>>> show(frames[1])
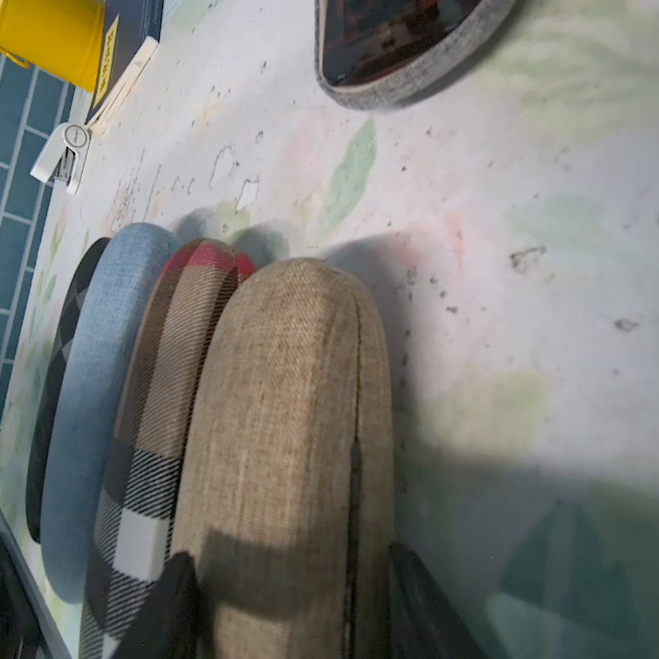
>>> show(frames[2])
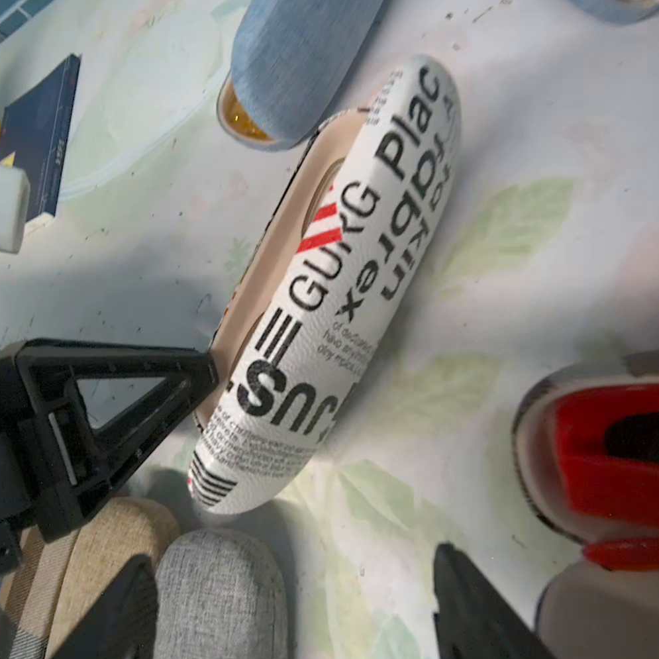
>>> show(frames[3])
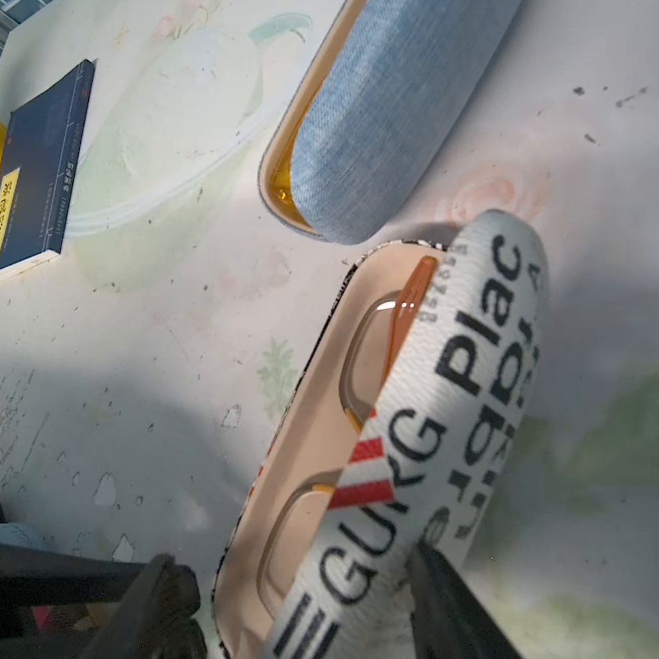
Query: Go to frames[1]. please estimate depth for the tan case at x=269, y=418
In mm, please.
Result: roughly 90 mm
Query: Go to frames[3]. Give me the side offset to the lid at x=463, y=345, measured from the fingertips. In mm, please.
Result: right: 34 mm
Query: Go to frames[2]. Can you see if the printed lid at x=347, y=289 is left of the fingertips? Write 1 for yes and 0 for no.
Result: 0
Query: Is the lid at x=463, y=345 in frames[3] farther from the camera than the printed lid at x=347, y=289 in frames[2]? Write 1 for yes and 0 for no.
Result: 0
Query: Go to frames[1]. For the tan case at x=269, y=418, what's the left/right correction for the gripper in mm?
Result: left: 5 mm
